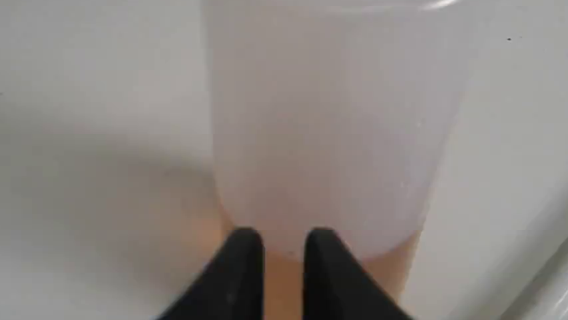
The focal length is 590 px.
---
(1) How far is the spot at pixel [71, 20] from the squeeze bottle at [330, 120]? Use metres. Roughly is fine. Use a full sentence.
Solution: In the real scene, the spot at pixel [71, 20] and the squeeze bottle at [330, 120] are separated by 0.24 m, point to point.
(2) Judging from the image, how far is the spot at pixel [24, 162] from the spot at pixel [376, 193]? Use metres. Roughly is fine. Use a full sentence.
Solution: The real-world distance between the spot at pixel [24, 162] and the spot at pixel [376, 193] is approximately 0.17 m.
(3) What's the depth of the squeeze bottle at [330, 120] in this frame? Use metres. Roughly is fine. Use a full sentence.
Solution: The squeeze bottle at [330, 120] is at a depth of 0.13 m.
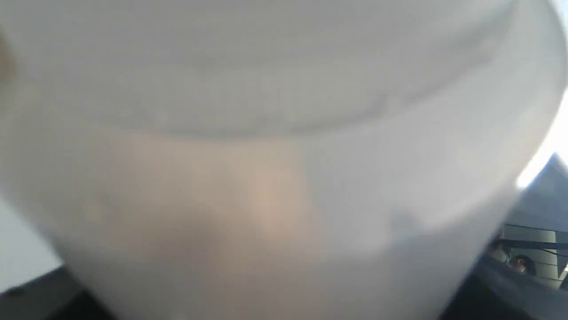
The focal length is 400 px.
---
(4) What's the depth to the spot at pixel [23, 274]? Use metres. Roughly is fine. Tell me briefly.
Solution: The spot at pixel [23, 274] sits 0.24 m from the camera.
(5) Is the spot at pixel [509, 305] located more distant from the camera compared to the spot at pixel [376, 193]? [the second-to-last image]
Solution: Yes.
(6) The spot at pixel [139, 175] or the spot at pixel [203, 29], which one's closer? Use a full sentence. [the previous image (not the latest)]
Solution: For the spot at pixel [203, 29] versus the spot at pixel [139, 175], closer to the camera is the spot at pixel [139, 175].
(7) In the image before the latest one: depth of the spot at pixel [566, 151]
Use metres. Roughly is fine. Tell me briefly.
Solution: The depth of the spot at pixel [566, 151] is 0.29 m.
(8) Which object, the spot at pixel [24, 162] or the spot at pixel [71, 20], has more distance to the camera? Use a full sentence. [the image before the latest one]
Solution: Between the spot at pixel [24, 162] and the spot at pixel [71, 20], the more distant from the lens is the spot at pixel [71, 20].
